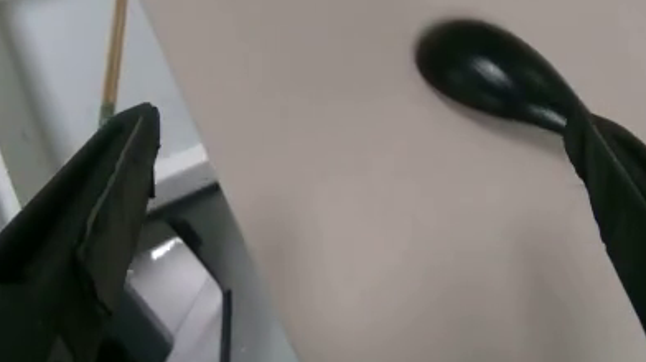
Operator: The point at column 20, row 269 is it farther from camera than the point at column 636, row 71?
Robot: No
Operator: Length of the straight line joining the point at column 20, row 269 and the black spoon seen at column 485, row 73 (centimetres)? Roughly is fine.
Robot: Approximately 20 cm
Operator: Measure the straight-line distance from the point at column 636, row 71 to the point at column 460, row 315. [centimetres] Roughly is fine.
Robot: Approximately 16 cm
